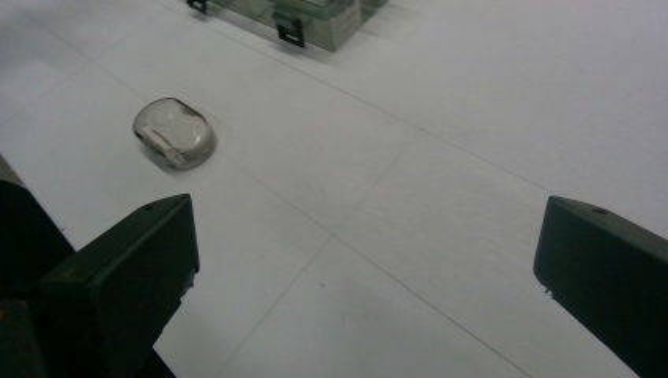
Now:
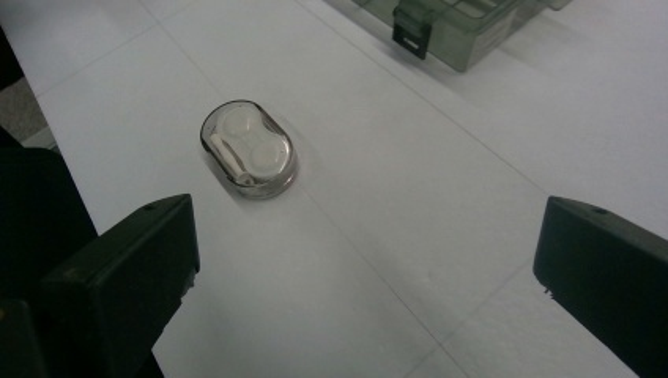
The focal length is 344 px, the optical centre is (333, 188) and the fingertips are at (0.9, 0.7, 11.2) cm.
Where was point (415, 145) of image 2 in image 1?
[305, 108]
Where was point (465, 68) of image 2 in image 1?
[334, 47]
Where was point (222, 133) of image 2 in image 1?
[151, 124]
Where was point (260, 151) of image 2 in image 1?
[182, 131]
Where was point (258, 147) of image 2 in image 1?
[180, 128]
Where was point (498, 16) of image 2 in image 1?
[344, 4]
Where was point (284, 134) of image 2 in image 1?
[199, 115]
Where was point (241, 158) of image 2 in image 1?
[168, 138]
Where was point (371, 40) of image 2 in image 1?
[263, 42]
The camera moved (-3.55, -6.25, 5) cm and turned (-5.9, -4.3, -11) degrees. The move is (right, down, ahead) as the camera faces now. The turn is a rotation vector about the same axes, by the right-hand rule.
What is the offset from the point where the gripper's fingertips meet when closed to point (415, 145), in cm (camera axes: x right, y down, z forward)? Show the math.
In image 1: (305, 108)
Lens distortion: small
Corrected for the turn = (305, 108) rotated by (5.9, 4.3, 11) degrees = (350, 68)
Shift in y = 68 - 145 = -77 px
Pixels from centre = 68 - 188 = -120 px
Depth = (focal length · move down - pixels from centre · move ahead) / shift = (344 · (-6.25) - (-120) · 5) / (-77) = (-2150 - (-600)) / (-77) = -1550 / (-77) = 20.1 cm
Right of the camera = (x - centre x) · depth / focal length = (415 - 333) · 20.1 / 344 = 4.8 cm
Down from the camera = (y - centre y) · depth / focal length = (145 - 188) · 20.1 / 344 = -2.5 cm
From the fingertips = (right, down, depth) - fingertips = (4.8, -2.5, 20.1) - (0.9, 0.7, 11.2) = (3.9, -3.2, 8.9) cm
Would closing now pinch that exact spot? no
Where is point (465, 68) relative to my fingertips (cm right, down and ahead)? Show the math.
In image 1: (334, 47)
Lens distortion: small
Corrected for the turn = (334, 47) rotated by (5.9, 4.3, 11) degrees = (392, 8)
Shift in x = 392 - 465 = -73 px
Pixels from centre = 392 - 333 = 59 px
Depth = (focal length · move right - pixels from centre · move ahead) / shift = (344 · (-3.55) - 59 · 5) / (-73) = (-1221.2 - 295) / (-73) = -1516.2 / (-73) = 20.8 cm
Right of the camera = (x - centre x) · depth / focal length = (465 - 333) · 20.8 / 344 = 8.0 cm
Down from the camera = (y - centre y) · depth / focal length = (68 - 188) · 20.8 / 344 = -7.3 cm
From the fingertips = (right, down, depth) - fingertips = (8.0, -7.3, 20.8) - (0.9, 0.7, 11.2) = (7.1, -8.0, 9.6) cm
Would closing now pinch that exact spot? no
